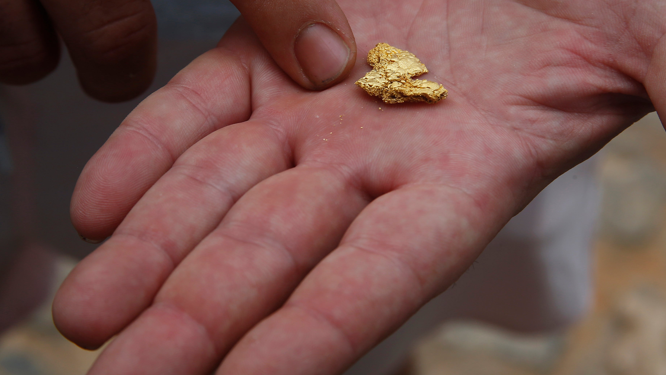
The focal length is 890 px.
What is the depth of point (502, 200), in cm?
18.5
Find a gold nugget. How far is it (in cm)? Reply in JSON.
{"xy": [398, 77], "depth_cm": 20.6}
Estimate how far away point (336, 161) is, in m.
0.191
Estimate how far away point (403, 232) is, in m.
0.171
